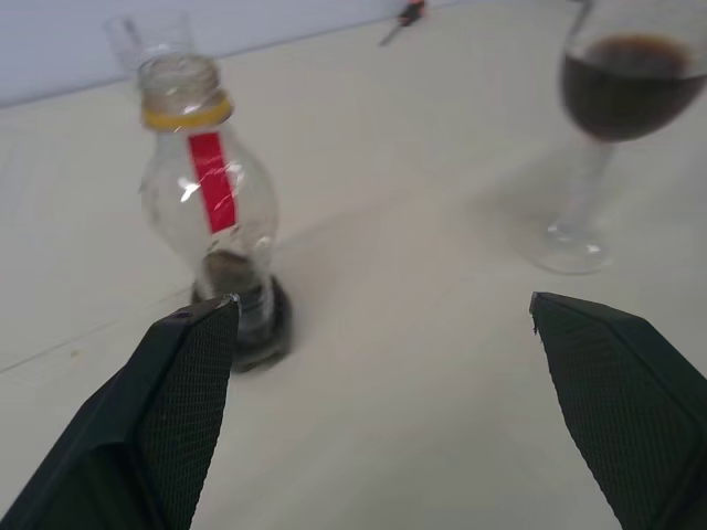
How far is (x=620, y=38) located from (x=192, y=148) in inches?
8.11

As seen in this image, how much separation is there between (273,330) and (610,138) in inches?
8.18

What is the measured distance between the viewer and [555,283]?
28.2cm

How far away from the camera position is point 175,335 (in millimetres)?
74

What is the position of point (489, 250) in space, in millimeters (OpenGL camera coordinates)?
(97, 14, -305)

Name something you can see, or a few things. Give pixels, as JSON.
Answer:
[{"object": "drink", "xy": [240, 315]}]

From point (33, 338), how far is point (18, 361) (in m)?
0.016

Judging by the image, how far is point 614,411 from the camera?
7.2 cm

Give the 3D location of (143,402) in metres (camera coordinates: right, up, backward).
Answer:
(-0.029, -0.019, -0.061)

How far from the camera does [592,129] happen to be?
0.227m

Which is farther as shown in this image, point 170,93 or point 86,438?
point 170,93

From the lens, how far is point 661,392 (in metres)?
0.062

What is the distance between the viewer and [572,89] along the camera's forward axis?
222 millimetres

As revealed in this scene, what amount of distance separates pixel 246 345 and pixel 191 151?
0.109m

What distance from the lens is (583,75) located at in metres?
0.211

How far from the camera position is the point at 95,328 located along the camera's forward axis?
0.264m

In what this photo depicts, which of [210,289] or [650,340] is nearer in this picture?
[650,340]

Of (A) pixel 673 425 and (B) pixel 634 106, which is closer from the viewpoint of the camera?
(A) pixel 673 425
